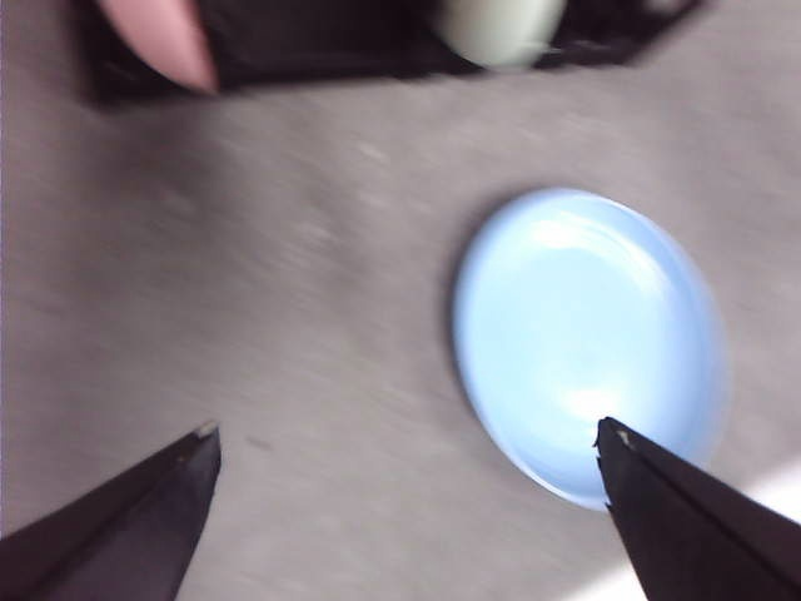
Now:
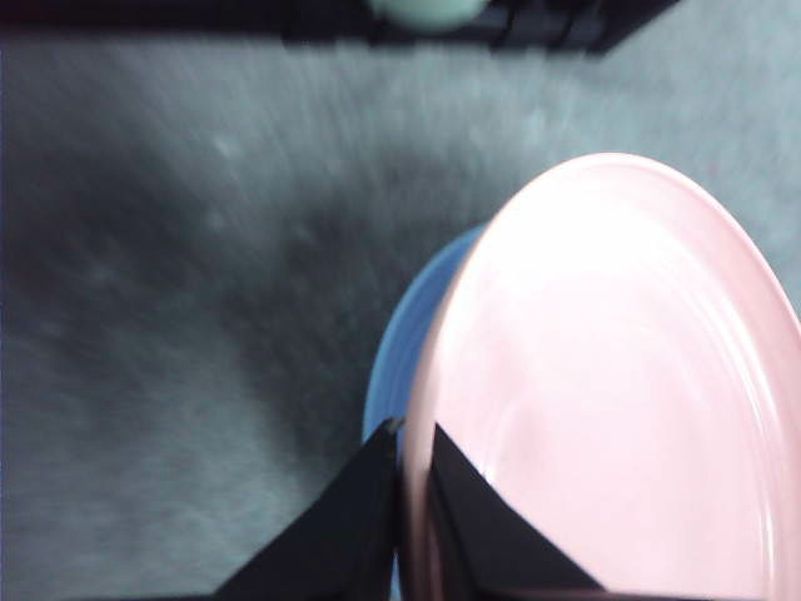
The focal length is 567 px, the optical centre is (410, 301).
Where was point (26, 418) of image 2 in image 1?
[283, 304]
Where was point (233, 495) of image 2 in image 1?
[386, 354]
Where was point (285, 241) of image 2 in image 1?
[410, 210]
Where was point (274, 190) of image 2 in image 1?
[403, 180]
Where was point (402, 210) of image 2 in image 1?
[482, 189]
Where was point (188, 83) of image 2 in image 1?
[352, 117]
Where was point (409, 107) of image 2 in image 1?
[487, 120]
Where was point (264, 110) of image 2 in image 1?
[395, 130]
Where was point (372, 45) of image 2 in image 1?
[461, 80]
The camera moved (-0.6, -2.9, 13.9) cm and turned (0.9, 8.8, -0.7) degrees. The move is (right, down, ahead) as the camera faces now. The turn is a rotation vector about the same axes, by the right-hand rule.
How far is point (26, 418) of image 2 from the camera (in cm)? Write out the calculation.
Match in image 1: (283, 304)
Lens distortion: small
Without the rotation = (283, 304) rotated by (-0.9, -8.8, 0.7) degrees = (187, 311)
Shift in x = 187 − 26 = 161 px
Pixels from centre = 187 − 410 = -223 px
Depth = (focal length × move right − pixels from centre × move ahead) / shift = (567 × (-0.6) − (-223) × 13.9) / 161 = (-340.2 − (-3099.7)) / 161 = 2759.5 / 161 = 17.1 cm
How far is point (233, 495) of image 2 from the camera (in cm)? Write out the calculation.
Match in image 1: (386, 354)
Lens distortion: small
Without the rotation = (386, 354) rotated by (-0.9, -8.8, 0.7) degrees = (297, 363)
Shift in y = 363 − 495 = -132 px
Pixels from centre = 363 − 301 = 62 px
Depth = (focal length × move down − pixels from centre × move ahead) / shift = (567 × (-2.9) − 62 × 13.9) / (-132) = (-1644.3 − 861.8) / (-132) = -2506.1 / (-132) = 19.0 cm
